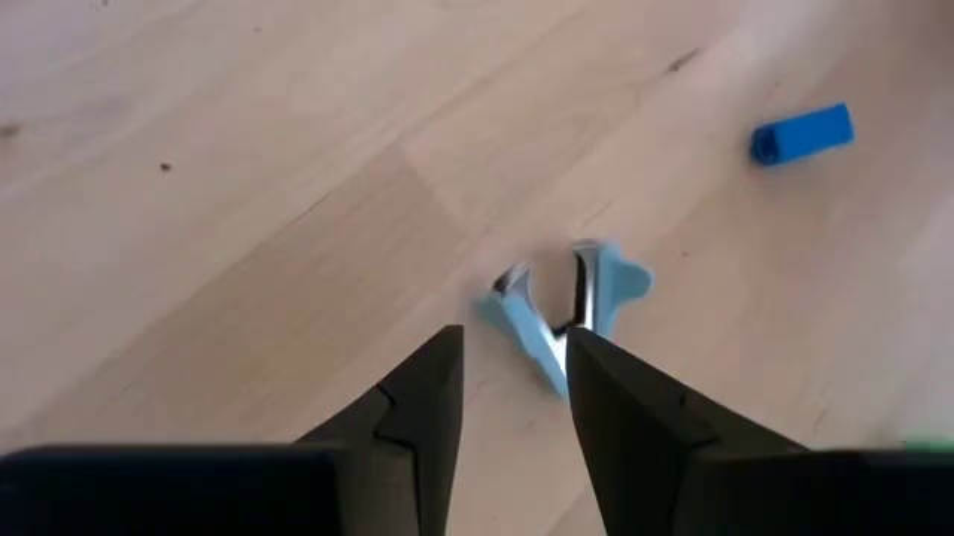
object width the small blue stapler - 0.7 in
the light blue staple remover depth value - 6.9 in
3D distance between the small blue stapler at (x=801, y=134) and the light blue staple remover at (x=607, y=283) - 4.2 in
